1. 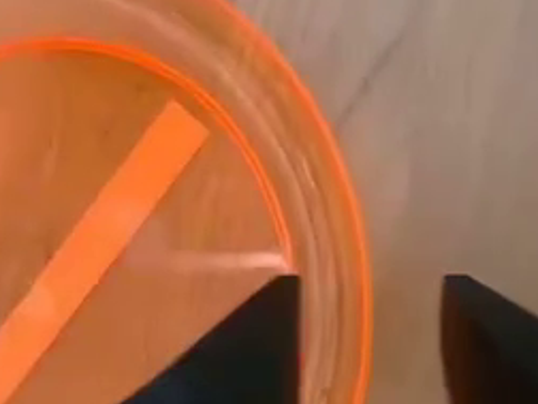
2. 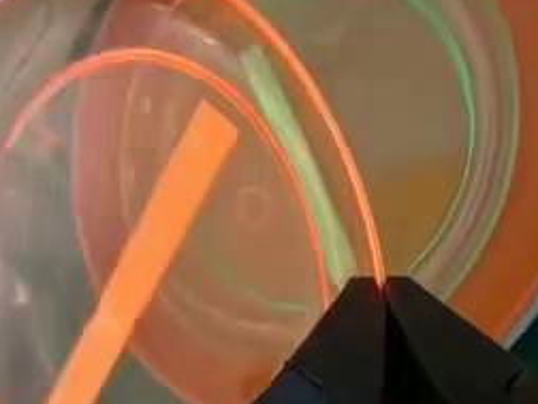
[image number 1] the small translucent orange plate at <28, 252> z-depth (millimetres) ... 167
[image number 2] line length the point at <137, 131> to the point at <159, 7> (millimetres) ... 28
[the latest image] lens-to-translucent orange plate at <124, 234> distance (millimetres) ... 162
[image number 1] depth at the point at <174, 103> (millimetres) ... 160
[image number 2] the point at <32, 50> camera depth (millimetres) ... 164
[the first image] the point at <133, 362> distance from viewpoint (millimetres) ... 158
